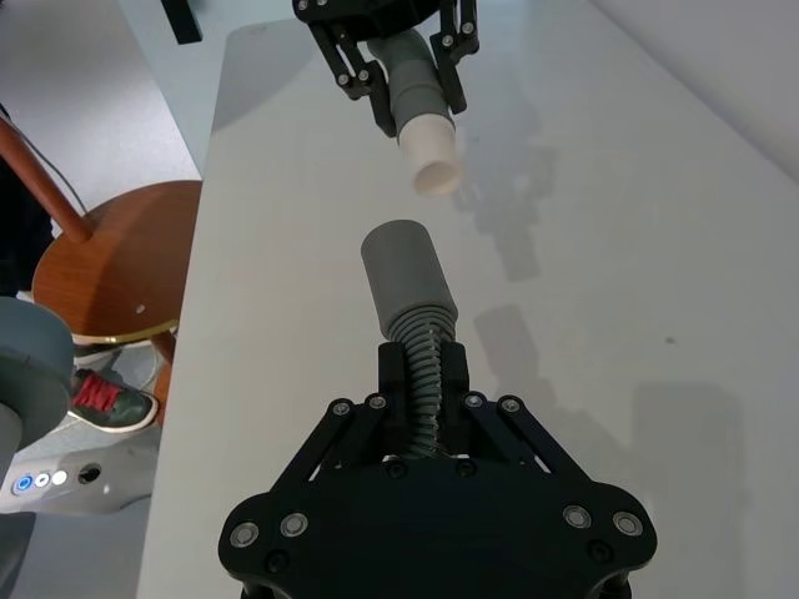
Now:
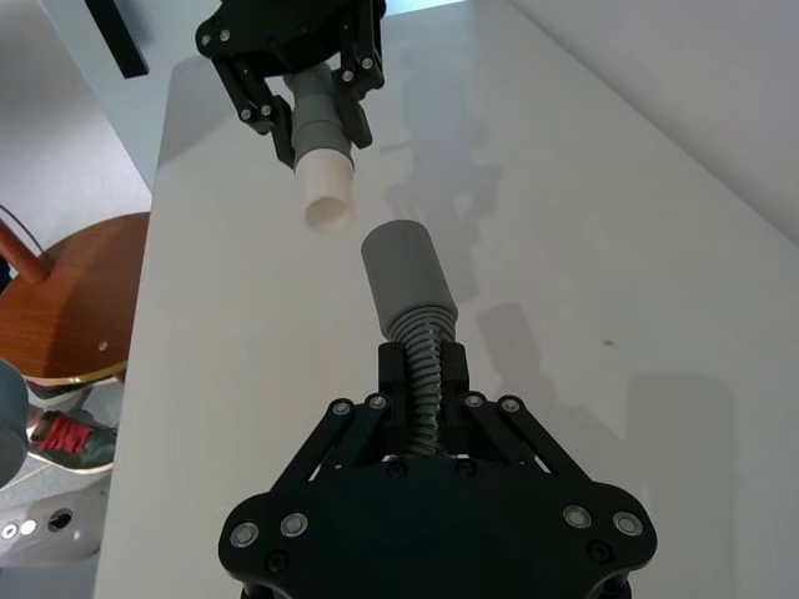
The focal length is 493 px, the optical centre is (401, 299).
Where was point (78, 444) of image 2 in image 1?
[107, 403]
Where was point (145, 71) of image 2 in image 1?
[199, 38]
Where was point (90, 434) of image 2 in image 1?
[119, 395]
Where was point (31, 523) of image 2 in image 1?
[63, 474]
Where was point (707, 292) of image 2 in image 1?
[779, 296]
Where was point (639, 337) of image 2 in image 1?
[704, 337]
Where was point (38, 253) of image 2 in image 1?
[82, 214]
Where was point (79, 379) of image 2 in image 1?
[114, 340]
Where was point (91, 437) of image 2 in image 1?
[120, 397]
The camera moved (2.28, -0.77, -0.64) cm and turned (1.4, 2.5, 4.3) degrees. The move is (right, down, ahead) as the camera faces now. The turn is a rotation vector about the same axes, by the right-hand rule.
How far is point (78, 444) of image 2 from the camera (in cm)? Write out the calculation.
Match in image 1: (107, 403)
Lens distortion: small
Without the rotation = (107, 403) rotated by (-1.4, -2.5, -4.3) degrees = (85, 442)
Disparity in x = 85 - 78 = 7 px, too small to triangulate
Estimated depth ≈ 120.6 cm
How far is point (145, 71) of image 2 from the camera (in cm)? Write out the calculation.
Match in image 1: (199, 38)
Lens distortion: small
Without the rotation = (199, 38) rotated by (-1.4, -2.5, -4.3) degrees = (157, 65)
Disparity in x = 157 - 145 = 12 px
Pixels from centre = 157 - 401 = -244 px
Depth = (focal length · move right - pixels from centre · move ahead) / disparity = (493 · 2.28 - (-244) · (-0.64)) / 12 = (1124.04 - 156.16) / 12 = 967.88 / 12 = 80.7 cm
